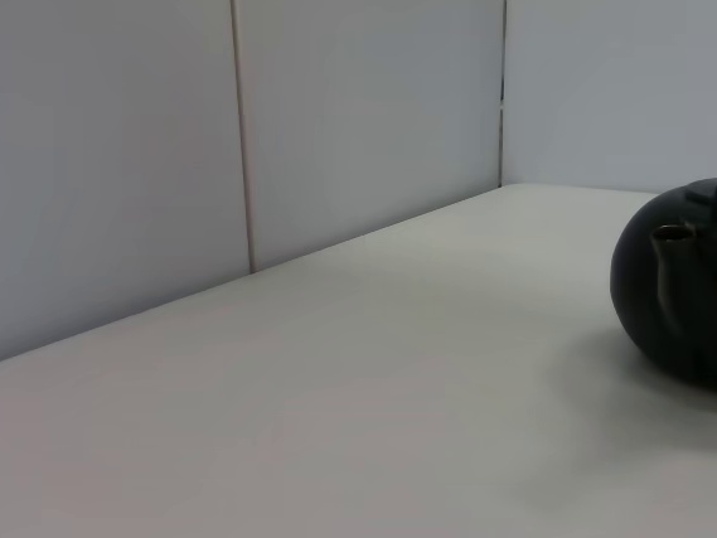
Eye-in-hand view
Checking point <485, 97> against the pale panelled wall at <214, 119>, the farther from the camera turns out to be point <485, 97>.
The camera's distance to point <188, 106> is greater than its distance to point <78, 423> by 150 millimeters.
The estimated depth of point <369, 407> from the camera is 358 millimeters.
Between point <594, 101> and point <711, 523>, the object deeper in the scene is point <594, 101>.
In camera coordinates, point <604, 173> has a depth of 822 millimeters.
